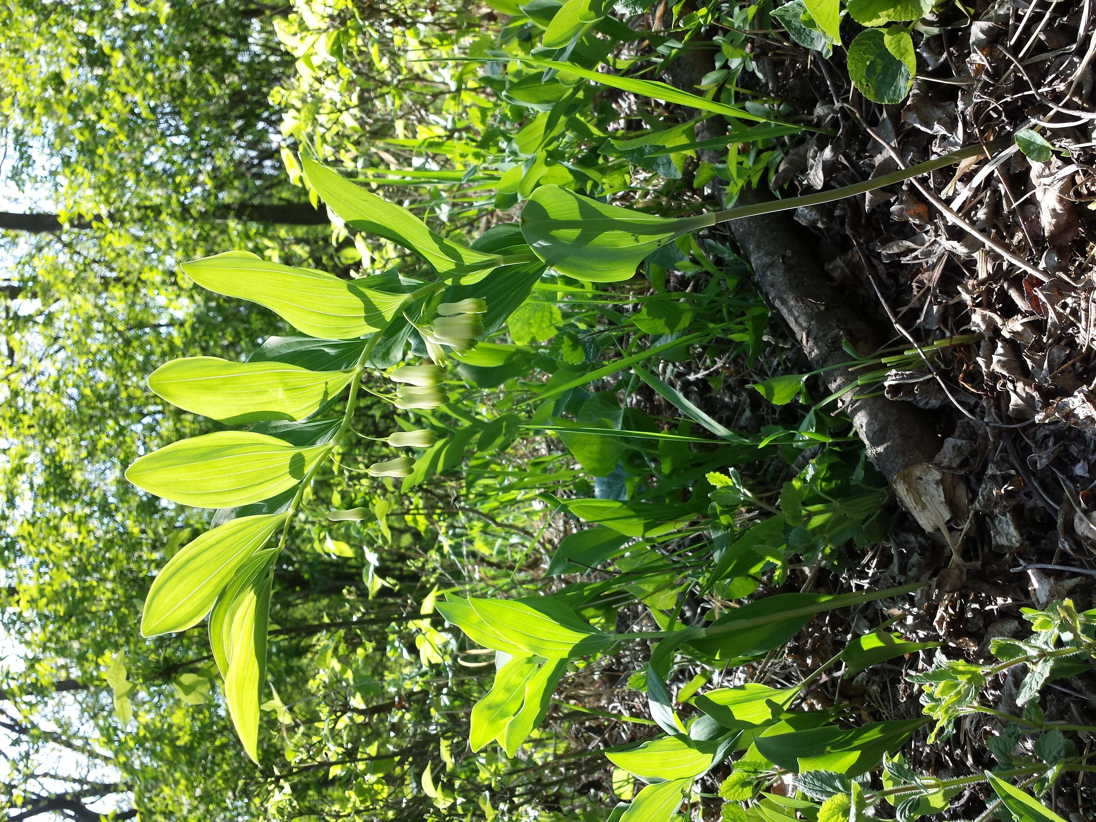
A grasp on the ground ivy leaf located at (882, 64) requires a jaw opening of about 0.039 m.
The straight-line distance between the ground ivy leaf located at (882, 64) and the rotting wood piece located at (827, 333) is 0.194 m.
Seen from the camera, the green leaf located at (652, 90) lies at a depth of 0.538 m.
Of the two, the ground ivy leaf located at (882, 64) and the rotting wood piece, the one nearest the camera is the ground ivy leaf.
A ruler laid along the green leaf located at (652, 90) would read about 0.157 m.
